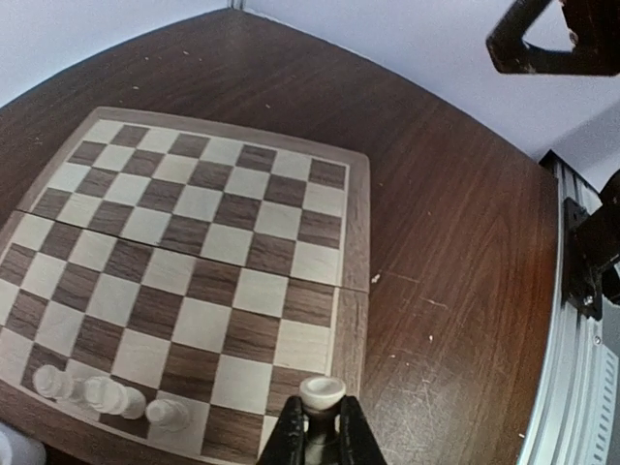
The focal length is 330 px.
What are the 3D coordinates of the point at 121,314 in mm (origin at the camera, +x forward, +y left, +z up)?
(172, 120, -44)

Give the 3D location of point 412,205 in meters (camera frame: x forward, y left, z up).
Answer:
(0.309, -0.091, 0.036)

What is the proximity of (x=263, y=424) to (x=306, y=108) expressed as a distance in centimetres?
32.9

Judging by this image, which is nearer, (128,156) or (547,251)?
(128,156)

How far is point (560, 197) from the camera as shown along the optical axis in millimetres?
401

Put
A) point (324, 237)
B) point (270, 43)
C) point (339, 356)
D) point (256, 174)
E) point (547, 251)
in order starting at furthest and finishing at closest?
1. point (270, 43)
2. point (547, 251)
3. point (256, 174)
4. point (324, 237)
5. point (339, 356)

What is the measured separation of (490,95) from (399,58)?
0.17 m

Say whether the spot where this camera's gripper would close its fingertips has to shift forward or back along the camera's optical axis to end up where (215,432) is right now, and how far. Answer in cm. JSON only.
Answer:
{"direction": "forward", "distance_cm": 5.6}

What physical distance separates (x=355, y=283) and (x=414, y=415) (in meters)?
0.10

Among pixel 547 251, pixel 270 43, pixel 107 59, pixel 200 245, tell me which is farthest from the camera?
pixel 270 43

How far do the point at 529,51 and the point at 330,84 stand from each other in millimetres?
355

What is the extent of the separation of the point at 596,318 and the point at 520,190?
19.3cm

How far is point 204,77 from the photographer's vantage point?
36.6 centimetres

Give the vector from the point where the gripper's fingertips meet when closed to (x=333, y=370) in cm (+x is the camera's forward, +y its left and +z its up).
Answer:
(9.0, -0.8, -2.2)

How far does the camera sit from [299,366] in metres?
0.18

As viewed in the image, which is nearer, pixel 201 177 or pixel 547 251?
pixel 201 177

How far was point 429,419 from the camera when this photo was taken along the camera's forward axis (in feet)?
0.65

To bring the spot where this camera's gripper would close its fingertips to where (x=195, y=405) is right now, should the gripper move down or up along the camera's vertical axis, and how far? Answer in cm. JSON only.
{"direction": "down", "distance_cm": 3.6}

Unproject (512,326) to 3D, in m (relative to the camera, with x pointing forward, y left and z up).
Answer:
(0.255, -0.177, -0.077)

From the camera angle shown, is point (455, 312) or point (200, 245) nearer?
point (200, 245)

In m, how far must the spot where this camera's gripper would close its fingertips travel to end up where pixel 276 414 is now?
0.08

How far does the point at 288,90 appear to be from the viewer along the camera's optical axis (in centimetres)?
38.0

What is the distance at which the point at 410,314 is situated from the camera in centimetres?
24.3

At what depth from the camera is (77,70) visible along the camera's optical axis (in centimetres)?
34.2

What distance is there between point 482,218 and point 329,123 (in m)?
0.20

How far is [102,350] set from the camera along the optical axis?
0.16 meters

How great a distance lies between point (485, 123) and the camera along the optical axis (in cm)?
50.0
